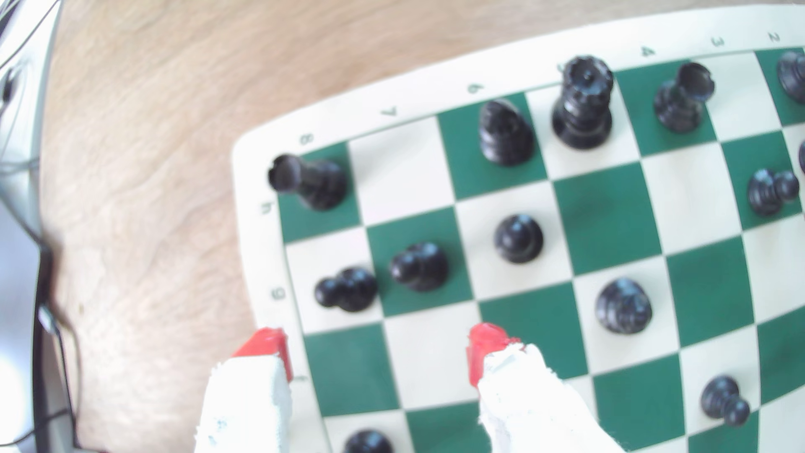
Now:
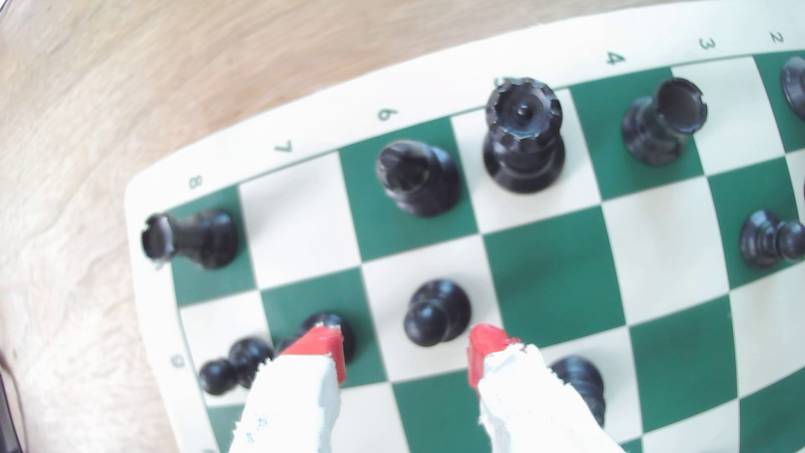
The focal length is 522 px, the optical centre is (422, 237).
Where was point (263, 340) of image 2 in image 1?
[366, 269]
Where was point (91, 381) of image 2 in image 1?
[175, 325]
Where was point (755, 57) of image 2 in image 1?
[756, 52]
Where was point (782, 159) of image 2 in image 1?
[780, 132]
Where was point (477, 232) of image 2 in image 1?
[547, 178]
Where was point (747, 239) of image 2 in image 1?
[753, 191]
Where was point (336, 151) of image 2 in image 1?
[434, 116]
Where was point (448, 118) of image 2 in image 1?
[523, 93]
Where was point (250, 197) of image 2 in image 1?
[358, 151]
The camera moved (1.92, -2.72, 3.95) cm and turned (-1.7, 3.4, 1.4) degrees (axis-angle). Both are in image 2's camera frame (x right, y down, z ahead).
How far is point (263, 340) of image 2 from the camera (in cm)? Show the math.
Match in image 1: (366, 269)
Lens distortion: too large to triangulate
Depth by eye ≈ 16.5 cm
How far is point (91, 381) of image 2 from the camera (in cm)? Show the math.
Match in image 1: (175, 325)
Lens distortion: too large to triangulate
Depth by eye ≈ 18.4 cm
